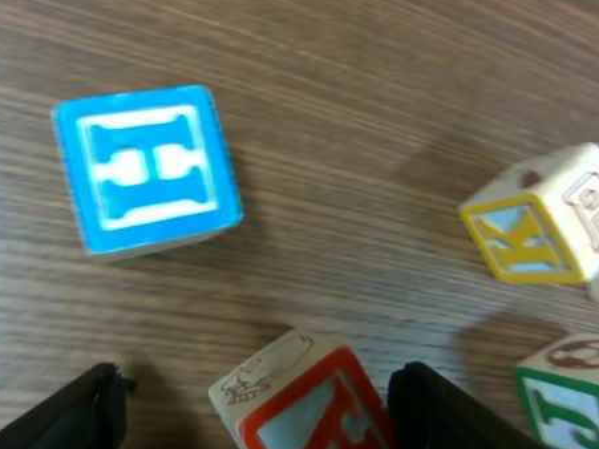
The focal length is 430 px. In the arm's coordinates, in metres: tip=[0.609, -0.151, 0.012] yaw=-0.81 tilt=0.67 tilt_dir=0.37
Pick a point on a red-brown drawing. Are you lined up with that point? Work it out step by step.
Red-brown drawing: pixel (582, 354)
Going straight down, the gripper lands at: (259, 386)
Gap right in the picture ~ 0.107 m
Gap up in the picture ~ 0.003 m
Picture right, in the arm's axes = (cos(yaw), sin(yaw)) = (cos(-0.81), sin(-0.81)) = (0.689, -0.724)
Picture up, in the arm's axes = (-sin(yaw), cos(yaw)) = (0.724, 0.689)
Move = gap right * picture right + gap up * picture up = 0.107 * (0.689, -0.724) + 0.003 * (0.724, 0.689) = (0.076, -0.075) m
Goal = tip + move = (0.609, -0.151) + (0.076, -0.075) = (0.685, -0.226) m
Length of the move = sqrt(0.076**2 + (-0.075)**2) = 0.107 m
Lined up (within 0.02 m)? 0.107 >= 0.02, so no
